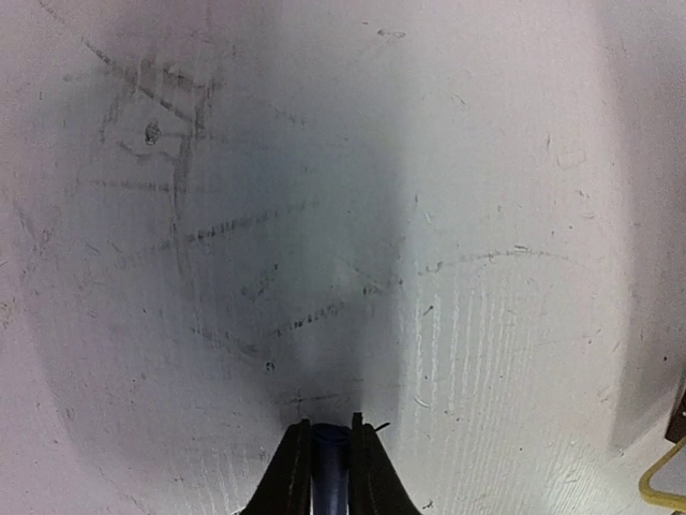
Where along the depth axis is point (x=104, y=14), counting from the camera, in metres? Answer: 0.068 metres
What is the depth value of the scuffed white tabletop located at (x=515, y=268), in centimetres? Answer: 9.9 centimetres
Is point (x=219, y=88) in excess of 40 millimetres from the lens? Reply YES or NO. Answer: YES
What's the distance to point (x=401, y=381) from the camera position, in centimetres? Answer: 9.9 centimetres
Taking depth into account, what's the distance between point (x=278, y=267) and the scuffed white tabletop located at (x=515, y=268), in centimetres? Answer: 6.8 centimetres
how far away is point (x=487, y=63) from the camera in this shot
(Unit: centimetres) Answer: 8.7 centimetres
